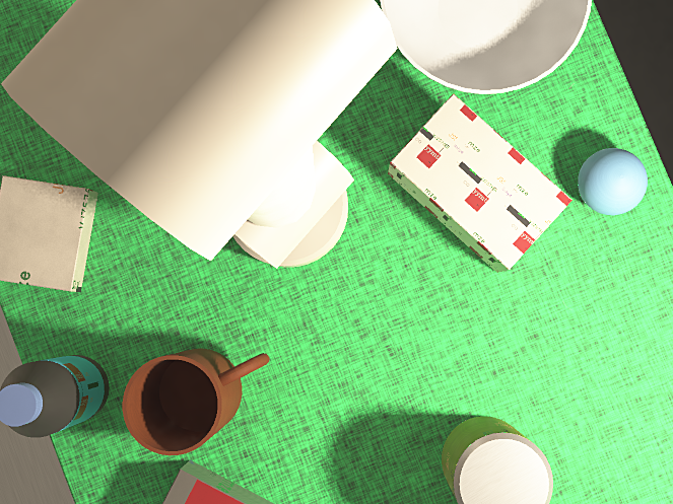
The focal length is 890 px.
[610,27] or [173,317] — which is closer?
[173,317]

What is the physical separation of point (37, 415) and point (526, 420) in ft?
1.31

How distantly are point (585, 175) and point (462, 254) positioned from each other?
0.12m

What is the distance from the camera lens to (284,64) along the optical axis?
0.24 metres

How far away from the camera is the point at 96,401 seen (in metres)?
0.75

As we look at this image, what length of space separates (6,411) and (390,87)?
41.0cm

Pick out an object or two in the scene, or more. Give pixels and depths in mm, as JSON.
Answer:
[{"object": "bottle", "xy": [52, 394], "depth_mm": 669}, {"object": "mug", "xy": [184, 399], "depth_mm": 774}, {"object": "ball", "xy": [612, 182], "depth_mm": 723}, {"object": "box", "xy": [41, 234], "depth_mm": 763}]

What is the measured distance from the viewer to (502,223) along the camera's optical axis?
0.71m

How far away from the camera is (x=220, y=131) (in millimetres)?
241

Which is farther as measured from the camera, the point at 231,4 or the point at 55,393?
the point at 55,393

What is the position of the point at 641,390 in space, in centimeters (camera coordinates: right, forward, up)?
(26.3, 76.6, -12.0)

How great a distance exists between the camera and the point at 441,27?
787 mm

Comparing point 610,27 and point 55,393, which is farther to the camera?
point 610,27

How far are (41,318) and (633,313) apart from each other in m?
0.52

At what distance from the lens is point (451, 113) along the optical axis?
2.364ft

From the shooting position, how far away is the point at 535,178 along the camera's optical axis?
0.71 meters

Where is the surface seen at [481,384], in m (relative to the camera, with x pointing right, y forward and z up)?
(0.126, 0.771, -0.115)

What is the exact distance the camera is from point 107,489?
775 mm
